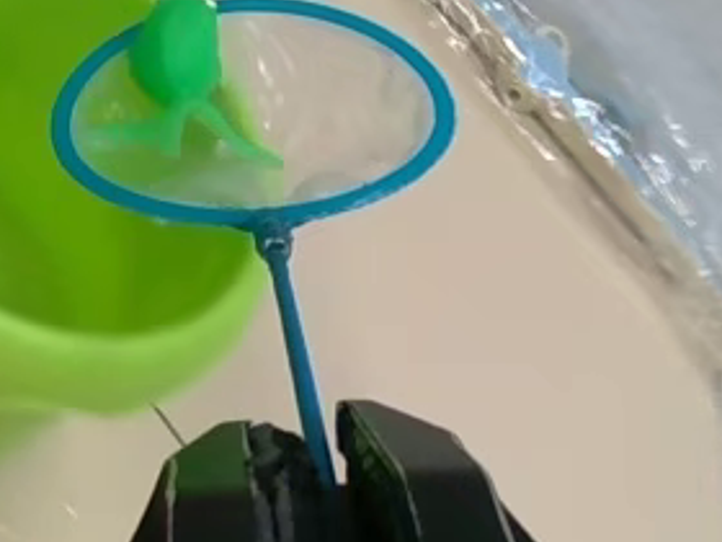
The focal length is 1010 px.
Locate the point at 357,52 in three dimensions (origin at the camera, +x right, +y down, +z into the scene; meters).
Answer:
(-0.001, -0.042, 0.203)

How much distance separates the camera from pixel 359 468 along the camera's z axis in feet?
0.262

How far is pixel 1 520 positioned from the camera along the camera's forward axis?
22.8 cm

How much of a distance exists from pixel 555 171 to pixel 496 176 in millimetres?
49

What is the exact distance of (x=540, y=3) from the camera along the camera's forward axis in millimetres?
578

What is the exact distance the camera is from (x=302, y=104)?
191 millimetres

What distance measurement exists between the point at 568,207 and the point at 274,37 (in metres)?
0.344

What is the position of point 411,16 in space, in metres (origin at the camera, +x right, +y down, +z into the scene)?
(0.023, -0.124, 0.516)

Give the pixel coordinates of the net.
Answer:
(251, 114)

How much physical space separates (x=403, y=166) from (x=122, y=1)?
8.6 centimetres

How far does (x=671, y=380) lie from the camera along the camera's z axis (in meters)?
0.516

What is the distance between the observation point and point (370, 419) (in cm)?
8.3

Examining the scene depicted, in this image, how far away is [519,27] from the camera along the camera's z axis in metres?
0.559

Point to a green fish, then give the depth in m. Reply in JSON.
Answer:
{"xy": [176, 52], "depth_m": 0.189}

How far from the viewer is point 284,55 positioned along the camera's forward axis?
199 millimetres
